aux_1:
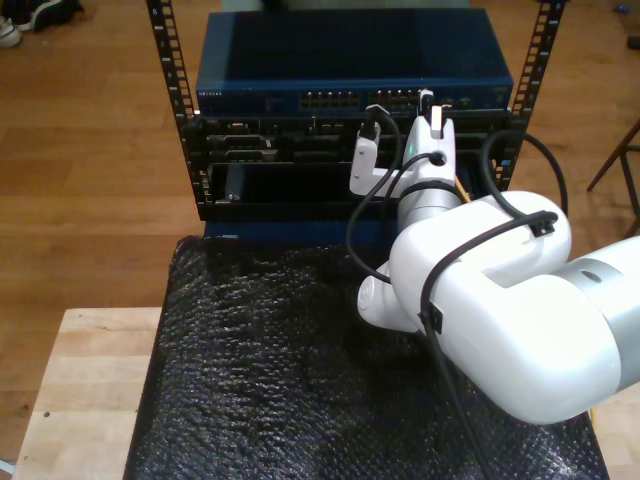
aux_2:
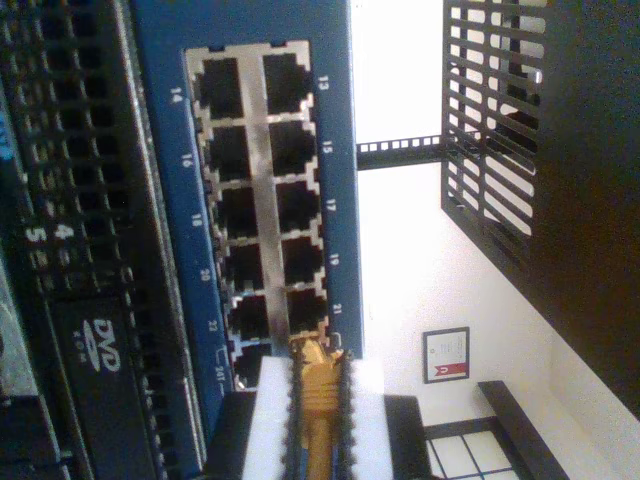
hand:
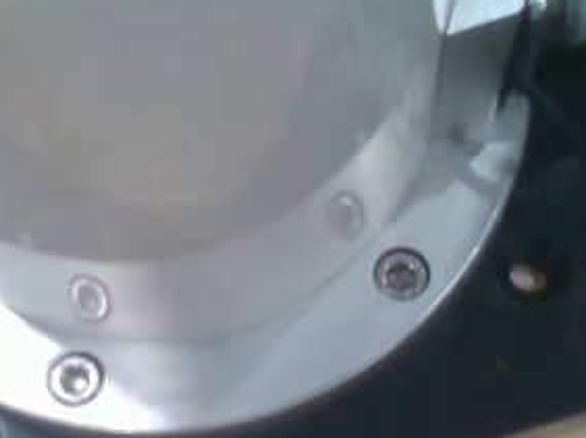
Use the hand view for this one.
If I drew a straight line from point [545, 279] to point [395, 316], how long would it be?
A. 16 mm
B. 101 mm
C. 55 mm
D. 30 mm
D
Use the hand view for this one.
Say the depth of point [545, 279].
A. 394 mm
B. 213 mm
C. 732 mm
B
